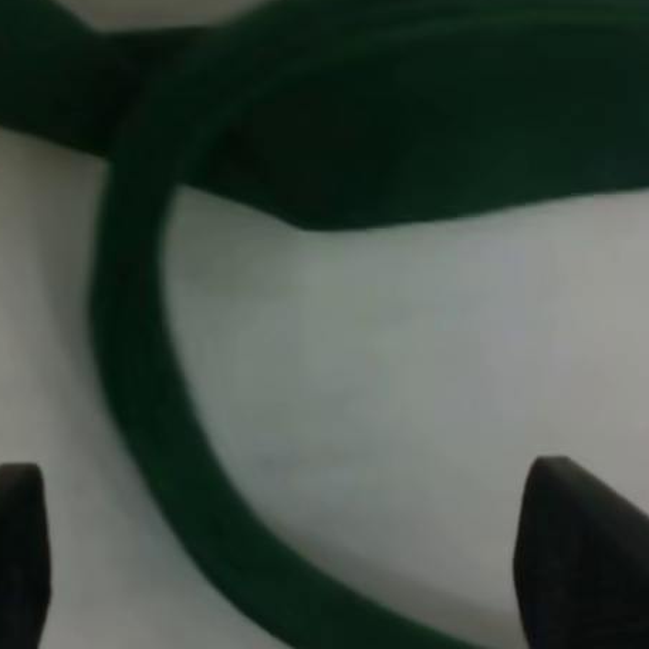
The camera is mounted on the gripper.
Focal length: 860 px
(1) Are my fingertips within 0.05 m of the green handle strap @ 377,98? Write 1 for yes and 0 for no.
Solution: 0
